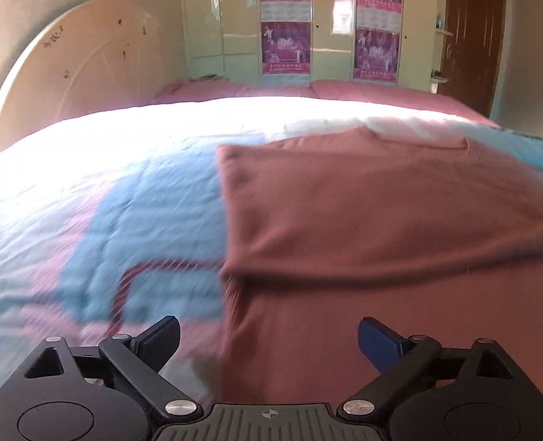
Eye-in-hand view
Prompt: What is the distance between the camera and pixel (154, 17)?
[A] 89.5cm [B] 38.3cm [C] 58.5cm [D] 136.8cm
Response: [D]

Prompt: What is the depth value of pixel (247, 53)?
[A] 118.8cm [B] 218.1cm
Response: [B]

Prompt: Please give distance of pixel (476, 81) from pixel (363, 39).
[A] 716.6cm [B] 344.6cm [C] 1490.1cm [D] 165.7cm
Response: [D]

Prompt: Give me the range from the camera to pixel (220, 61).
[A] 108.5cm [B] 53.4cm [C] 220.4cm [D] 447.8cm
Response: [C]

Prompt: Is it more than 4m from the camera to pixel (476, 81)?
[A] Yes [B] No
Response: [B]

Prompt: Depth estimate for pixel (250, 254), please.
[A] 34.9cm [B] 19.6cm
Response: [B]

